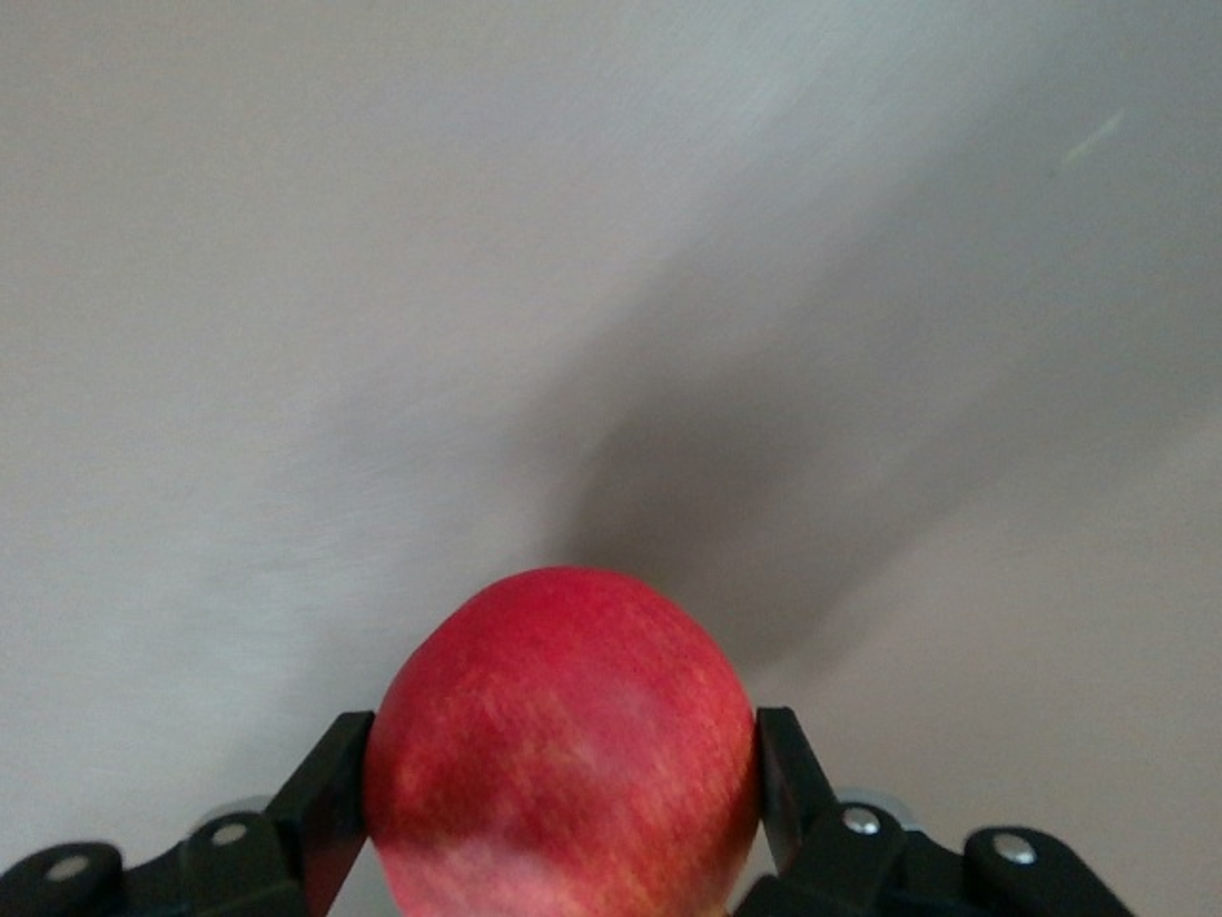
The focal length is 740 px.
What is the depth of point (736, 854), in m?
0.13
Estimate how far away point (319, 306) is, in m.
0.19
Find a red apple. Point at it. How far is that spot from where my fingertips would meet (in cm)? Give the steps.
Where the fingertips would meet: at (567, 730), depth ≈ 16.4 cm
Red apple: at (562, 753), depth ≈ 11.8 cm
Forward = object depth - fingertip depth = 11.8 - 16.4 = -4.6 cm
Right of the fingertips ≈ 0.2 cm
Down from the fingertips ≈ -1.3 cm
Distance = √(forward² + right² + down²) = √((-4.6)² + 0.2² + (-1.3)²) = 4.8 cm
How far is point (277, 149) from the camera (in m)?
0.18
